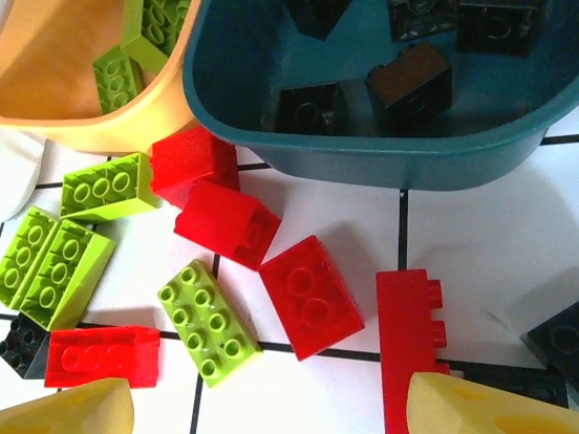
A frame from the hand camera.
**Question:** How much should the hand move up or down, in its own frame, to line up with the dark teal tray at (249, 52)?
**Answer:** 6.6 cm up

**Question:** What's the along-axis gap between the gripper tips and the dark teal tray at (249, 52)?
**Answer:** 18.1 cm

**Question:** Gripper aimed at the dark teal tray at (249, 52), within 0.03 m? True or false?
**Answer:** false

